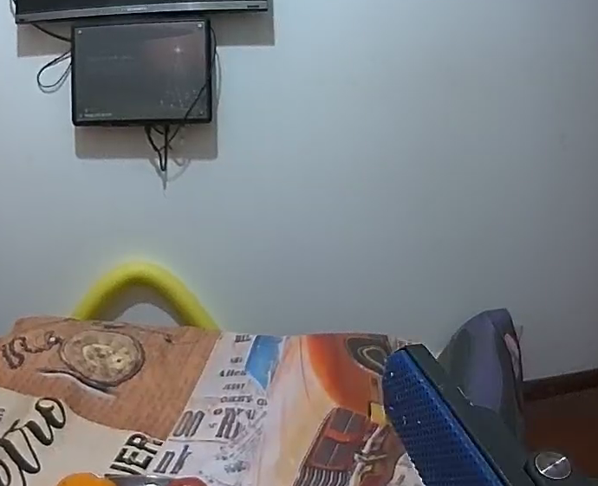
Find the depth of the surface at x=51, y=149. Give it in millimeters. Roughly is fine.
1426 millimetres
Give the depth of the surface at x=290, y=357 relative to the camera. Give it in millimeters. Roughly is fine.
801 millimetres
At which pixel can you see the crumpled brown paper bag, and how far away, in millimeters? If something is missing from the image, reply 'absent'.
absent
